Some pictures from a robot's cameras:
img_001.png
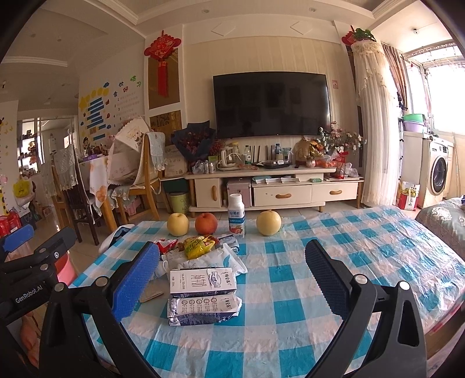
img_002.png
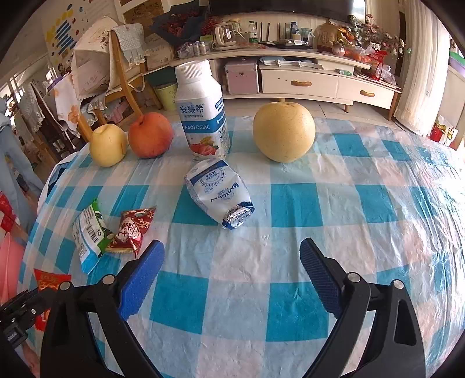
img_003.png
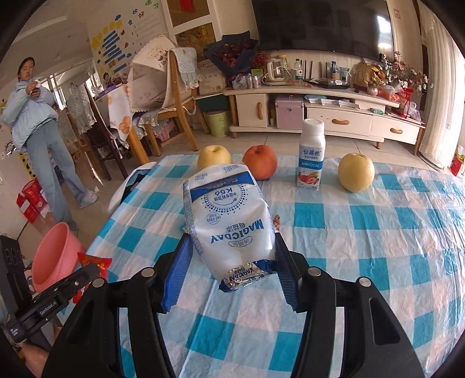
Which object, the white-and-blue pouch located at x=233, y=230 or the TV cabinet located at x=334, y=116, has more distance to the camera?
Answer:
the TV cabinet
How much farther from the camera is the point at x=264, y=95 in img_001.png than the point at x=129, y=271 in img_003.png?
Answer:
1.35 meters
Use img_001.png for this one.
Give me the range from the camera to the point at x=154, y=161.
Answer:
around 1.51 meters
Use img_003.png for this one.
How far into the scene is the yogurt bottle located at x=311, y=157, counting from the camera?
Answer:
around 0.29 meters
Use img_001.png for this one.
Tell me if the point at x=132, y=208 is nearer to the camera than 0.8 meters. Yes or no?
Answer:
no
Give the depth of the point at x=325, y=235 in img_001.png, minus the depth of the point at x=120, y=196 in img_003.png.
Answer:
0.07 meters
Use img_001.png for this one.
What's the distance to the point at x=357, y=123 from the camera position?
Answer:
around 1.60 meters
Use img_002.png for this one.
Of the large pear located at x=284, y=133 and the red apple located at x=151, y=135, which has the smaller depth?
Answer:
the large pear
